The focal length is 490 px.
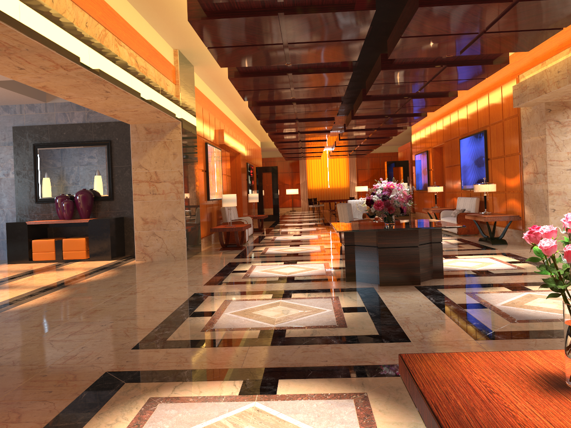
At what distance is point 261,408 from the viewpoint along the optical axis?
2.86 metres

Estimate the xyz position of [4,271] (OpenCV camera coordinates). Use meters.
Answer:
(-5.25, 1.43, 9.22)

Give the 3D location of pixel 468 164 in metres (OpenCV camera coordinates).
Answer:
(4.94, -0.82, 13.37)

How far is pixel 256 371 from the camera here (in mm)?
3446

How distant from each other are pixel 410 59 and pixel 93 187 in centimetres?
719

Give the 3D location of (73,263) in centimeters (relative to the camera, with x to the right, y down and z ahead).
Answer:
(-427, 139, 997)

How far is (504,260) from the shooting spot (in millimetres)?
8047

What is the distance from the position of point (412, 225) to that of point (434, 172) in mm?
11550

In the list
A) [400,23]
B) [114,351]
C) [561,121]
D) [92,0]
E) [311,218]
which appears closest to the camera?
[114,351]

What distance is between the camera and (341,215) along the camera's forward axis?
1118cm

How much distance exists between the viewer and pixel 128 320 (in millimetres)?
5082

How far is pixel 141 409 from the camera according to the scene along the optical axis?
291 cm

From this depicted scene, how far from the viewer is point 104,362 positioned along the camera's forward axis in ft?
12.4

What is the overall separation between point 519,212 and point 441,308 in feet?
20.6

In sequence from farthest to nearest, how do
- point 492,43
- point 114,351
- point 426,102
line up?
1. point 426,102
2. point 492,43
3. point 114,351

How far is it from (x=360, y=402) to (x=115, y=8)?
20.1 ft

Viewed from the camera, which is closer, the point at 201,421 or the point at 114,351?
the point at 201,421

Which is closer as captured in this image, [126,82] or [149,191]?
[126,82]

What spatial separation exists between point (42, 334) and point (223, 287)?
2.50 meters

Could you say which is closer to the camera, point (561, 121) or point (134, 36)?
point (134, 36)

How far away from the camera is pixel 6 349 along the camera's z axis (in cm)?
423

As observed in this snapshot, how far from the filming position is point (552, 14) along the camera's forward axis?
19.7ft

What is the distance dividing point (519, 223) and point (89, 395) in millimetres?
9508
